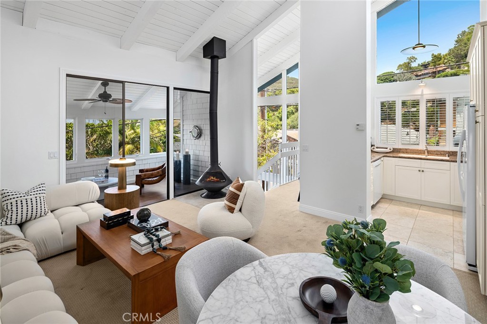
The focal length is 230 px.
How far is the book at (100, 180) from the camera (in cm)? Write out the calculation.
Edges: (92, 180), (108, 180)
Real span ≈ 33.5 cm
Span in the image = 108 − 92 = 16 px
Distance from the camera = focal length × real span / span in the image = 230 × 33.5 / 16 = 481.6 cm
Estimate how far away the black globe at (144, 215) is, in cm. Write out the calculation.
Edges: (136, 214), (151, 214)
Real span ≈ 17.4 cm
Span in the image = 151 − 136 = 15 px
Distance from the camera = focal length × real span / span in the image = 230 × 17.4 / 15 = 266.8 cm
